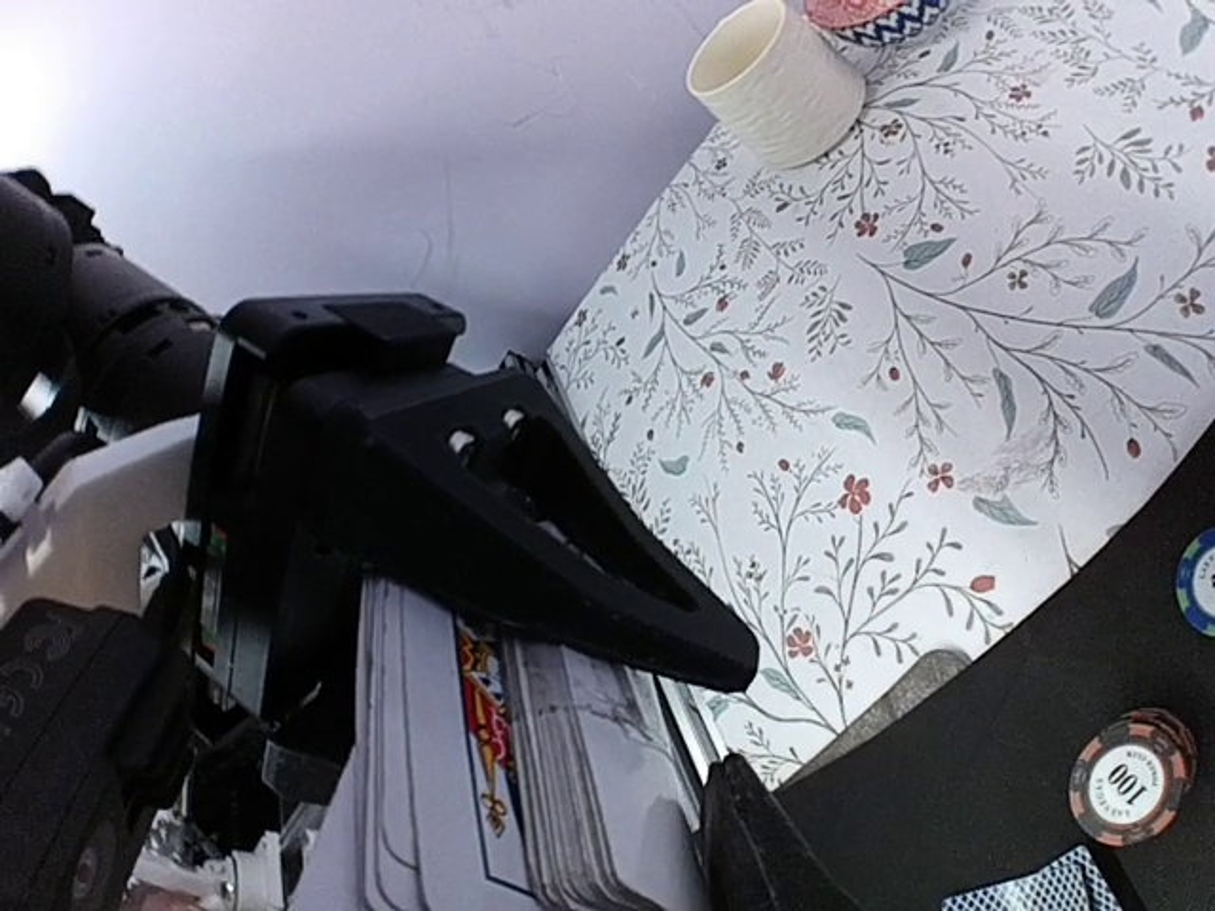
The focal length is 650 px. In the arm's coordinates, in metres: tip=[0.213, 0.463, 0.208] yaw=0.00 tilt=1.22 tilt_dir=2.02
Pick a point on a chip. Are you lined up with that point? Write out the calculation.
Chip: at (1132, 773)
Going straight down, the gripper lands at: (619, 783)
Error right in the picture ~ 0.053 m
Error up in the picture ~ -0.018 m
Picture right, in the arm's axes = (cos(yaw), sin(yaw)) = (cos(0.00), sin(0.00)) = (1.000, 0.000)
Picture up, in the arm's axes = (-sin(yaw), cos(yaw)) = (0.000, 1.000)
Move = error right * picture right + error up * picture up = 0.053 * (1.000, 0.000) + (-0.018) * (0.000, 1.000) = (0.053, -0.018) m
New position = tip + move = (0.213, 0.463) + (0.053, -0.018) = (0.266, 0.445) m
Length of the move = sqrt(0.053**2 + (-0.018)**2) = 0.056 m
Lined up (within 0.02 m)? 0.056 >= 0.02, so no
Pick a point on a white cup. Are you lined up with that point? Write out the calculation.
White cup: at (766, 74)
Going straight down, the gripper lands at: (619, 783)
Error right in the picture ~ 0.020 m
Error up in the picture ~ 0.370 m
Picture right, in the arm's axes = (cos(yaw), sin(yaw)) = (cos(0.00), sin(0.00)) = (1.000, 0.000)
Picture up, in the arm's axes = (-sin(yaw), cos(yaw)) = (0.000, 1.000)
Move = error right * picture right + error up * picture up = 0.020 * (1.000, 0.000) + 0.370 * (0.000, 1.000) = (0.020, 0.370) m
New position = tip + move = (0.213, 0.463) + (0.020, 0.370) = (0.233, 0.833) m
Length of the move = sqrt(0.020**2 + 0.370**2) = 0.371 m
Lined up (within 0.02 m)? 0.371 >= 0.02, so no
